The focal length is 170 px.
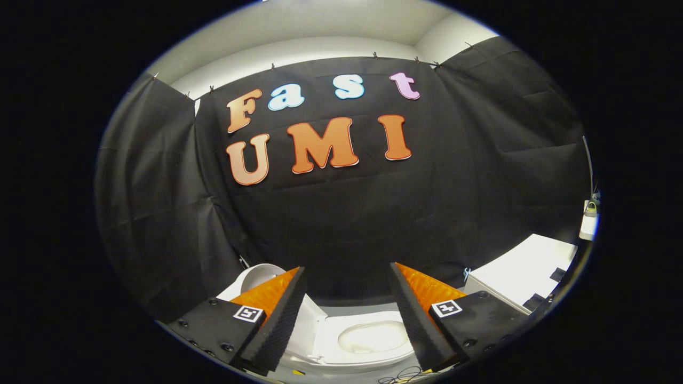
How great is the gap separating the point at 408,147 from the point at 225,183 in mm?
1223

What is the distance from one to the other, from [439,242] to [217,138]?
5.741 ft

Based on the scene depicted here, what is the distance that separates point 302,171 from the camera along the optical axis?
96.0 centimetres

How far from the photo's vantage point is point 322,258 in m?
1.027

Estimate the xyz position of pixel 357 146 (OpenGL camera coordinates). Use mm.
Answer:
(64, 348, -977)

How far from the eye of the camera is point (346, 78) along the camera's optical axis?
3.107ft

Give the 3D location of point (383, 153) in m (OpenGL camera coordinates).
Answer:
(0.220, 0.310, -0.988)

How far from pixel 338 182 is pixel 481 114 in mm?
1237

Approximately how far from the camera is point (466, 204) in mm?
1022

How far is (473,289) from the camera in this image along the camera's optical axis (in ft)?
1.373

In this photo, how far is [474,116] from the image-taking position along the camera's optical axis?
918 millimetres

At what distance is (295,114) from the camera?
944 millimetres

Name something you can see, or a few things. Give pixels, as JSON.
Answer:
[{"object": "thin dark cable", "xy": [400, 376]}, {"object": "bowl", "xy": [373, 337]}, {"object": "white toilet", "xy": [320, 341]}]

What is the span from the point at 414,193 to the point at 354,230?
1.448 feet

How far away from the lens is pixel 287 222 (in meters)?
0.996
